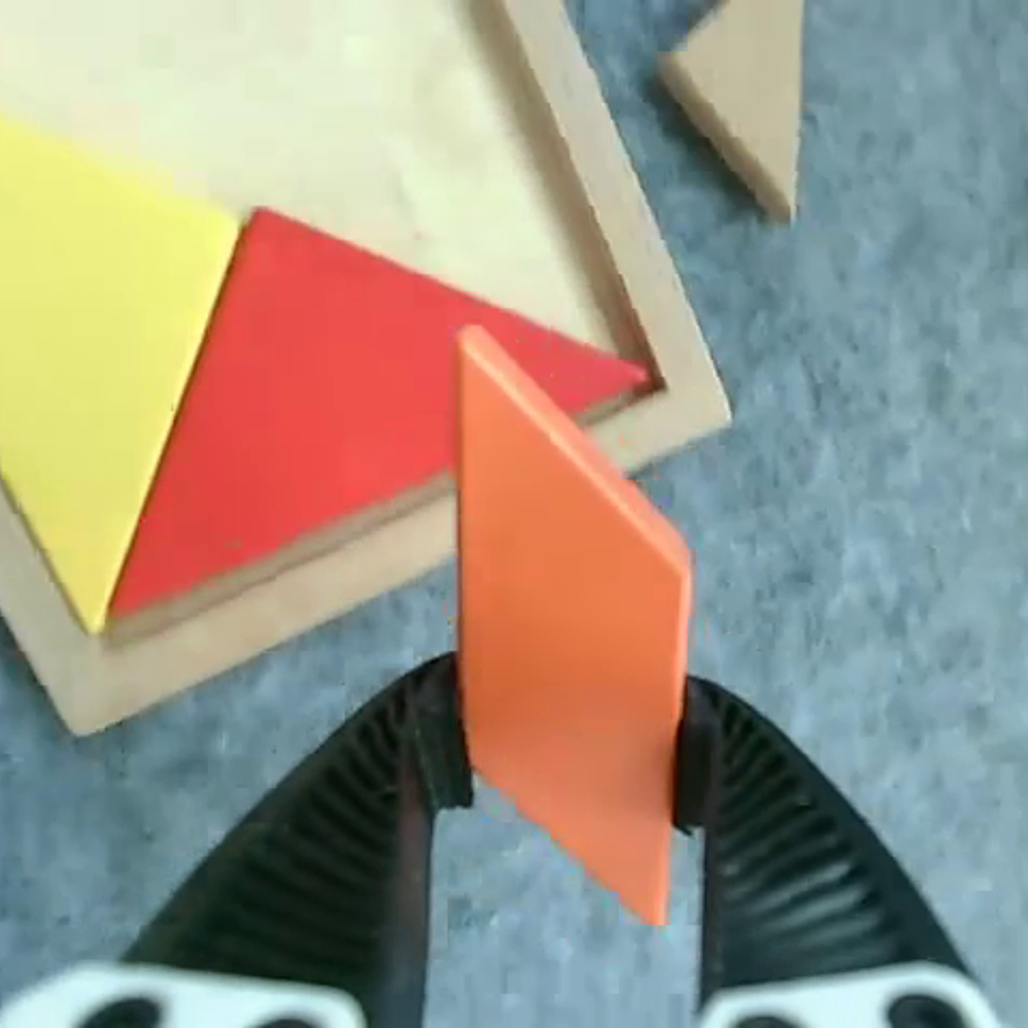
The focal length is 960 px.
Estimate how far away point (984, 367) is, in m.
0.192
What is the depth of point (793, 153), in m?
0.169
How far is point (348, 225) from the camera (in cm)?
16.1
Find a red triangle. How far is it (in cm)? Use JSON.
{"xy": [315, 416], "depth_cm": 15.5}
